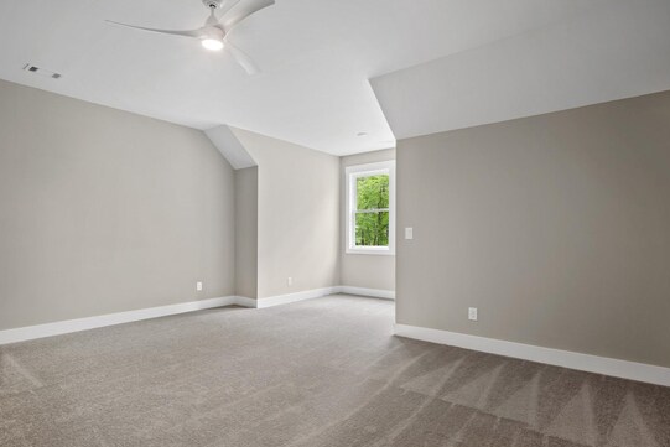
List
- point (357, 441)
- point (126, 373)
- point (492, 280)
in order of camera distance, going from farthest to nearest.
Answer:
1. point (492, 280)
2. point (126, 373)
3. point (357, 441)

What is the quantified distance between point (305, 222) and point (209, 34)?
13.9 feet

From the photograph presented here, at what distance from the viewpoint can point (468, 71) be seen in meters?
3.35

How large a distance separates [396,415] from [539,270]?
6.90ft

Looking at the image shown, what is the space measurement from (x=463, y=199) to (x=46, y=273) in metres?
4.83

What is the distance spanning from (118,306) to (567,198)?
5.38m

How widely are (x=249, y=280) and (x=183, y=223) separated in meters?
1.39

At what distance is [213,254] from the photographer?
18.9 feet

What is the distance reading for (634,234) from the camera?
120 inches

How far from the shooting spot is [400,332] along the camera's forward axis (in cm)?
425

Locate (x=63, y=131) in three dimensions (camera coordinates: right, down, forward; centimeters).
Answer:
(-326, -109, 424)

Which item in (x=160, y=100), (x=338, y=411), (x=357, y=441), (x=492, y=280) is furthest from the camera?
(x=160, y=100)

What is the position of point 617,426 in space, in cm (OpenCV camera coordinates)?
(178, 128, 222)

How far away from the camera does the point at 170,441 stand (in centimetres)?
200

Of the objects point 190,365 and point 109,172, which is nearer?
point 190,365

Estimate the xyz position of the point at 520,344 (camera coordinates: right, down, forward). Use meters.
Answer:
(1.83, 1.20, 3.49)

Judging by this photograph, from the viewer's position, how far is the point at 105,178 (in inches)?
180

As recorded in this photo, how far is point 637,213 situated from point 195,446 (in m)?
3.77

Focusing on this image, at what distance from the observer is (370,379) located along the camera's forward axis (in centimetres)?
292

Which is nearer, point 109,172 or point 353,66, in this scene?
point 353,66

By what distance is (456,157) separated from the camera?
400 cm

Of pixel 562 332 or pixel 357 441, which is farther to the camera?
pixel 562 332

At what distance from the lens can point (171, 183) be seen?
526 centimetres
